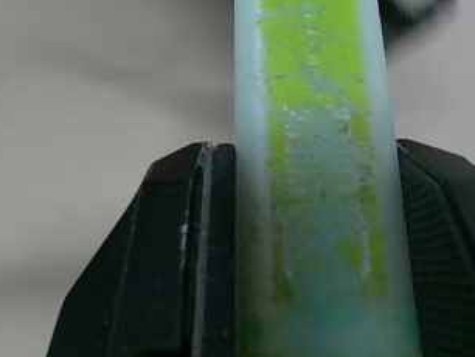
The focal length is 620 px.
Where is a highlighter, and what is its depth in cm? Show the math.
Position in the image: (317, 255)
Endpoints: (236, 192), (400, 191)
Size in the image = √((400 - 236)² + (192 - 191)²) = 164 px
Actual size ≈ 2.3 cm
Distance = focal length · actual size / size in the image = 620 · 2.3 / 164 = 8.7 cm
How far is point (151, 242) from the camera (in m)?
0.071
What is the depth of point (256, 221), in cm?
8.3
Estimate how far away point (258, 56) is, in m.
0.097
